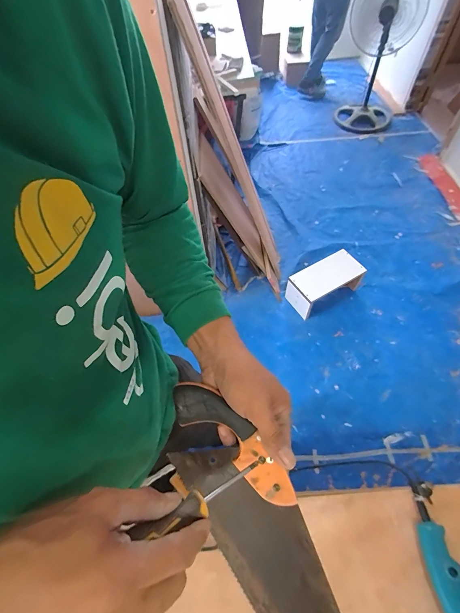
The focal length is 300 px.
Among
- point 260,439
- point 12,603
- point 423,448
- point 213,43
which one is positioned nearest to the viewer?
point 12,603

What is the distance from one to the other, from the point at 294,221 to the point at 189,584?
1.89m

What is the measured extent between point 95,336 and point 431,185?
2648 mm

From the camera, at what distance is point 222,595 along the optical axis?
55.5 centimetres

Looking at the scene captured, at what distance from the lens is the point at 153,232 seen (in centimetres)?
36.5

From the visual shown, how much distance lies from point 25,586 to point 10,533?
3.2cm

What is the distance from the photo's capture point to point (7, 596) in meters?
0.17

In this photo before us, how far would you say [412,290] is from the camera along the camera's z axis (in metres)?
1.64

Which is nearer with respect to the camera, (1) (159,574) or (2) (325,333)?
(1) (159,574)

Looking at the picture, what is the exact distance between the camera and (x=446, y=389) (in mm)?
1371

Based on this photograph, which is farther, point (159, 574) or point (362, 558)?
point (362, 558)

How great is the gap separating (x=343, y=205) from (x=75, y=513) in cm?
222.7

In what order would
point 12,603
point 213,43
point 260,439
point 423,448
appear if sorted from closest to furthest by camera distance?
point 12,603 → point 260,439 → point 423,448 → point 213,43

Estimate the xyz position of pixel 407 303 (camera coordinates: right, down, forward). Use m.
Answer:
(0.964, -0.016, 1.631)

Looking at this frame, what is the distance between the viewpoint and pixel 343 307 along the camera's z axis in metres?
1.63

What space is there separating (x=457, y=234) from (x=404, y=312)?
786mm

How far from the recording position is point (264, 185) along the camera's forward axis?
7.238ft

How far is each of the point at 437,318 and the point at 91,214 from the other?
69.60 inches

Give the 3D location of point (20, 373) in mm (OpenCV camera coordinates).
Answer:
(-128, 41, 183)

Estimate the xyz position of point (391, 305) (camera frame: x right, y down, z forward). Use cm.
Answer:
(87.9, -0.8, 163.4)

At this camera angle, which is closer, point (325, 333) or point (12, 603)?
point (12, 603)

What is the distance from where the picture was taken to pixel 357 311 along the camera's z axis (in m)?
1.61

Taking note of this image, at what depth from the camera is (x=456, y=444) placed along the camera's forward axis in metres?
1.25
